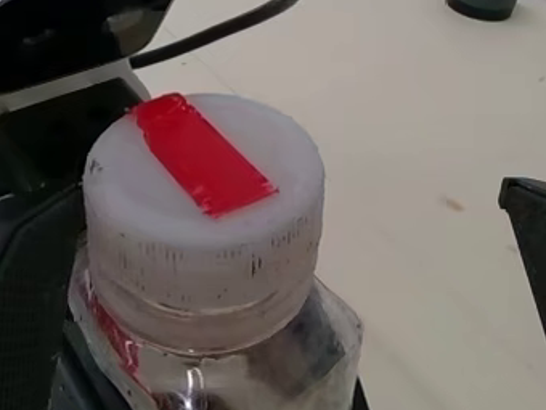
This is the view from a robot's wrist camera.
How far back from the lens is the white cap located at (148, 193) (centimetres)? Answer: 9.9 cm.
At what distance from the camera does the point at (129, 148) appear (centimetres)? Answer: Roughly 10.8 cm from the viewpoint.
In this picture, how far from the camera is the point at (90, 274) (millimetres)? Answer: 110 mm or so.
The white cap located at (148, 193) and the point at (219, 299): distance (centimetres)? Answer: Around 2.0 cm, point to point.
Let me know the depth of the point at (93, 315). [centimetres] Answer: Roughly 11.4 cm.
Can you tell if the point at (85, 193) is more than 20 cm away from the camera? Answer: no
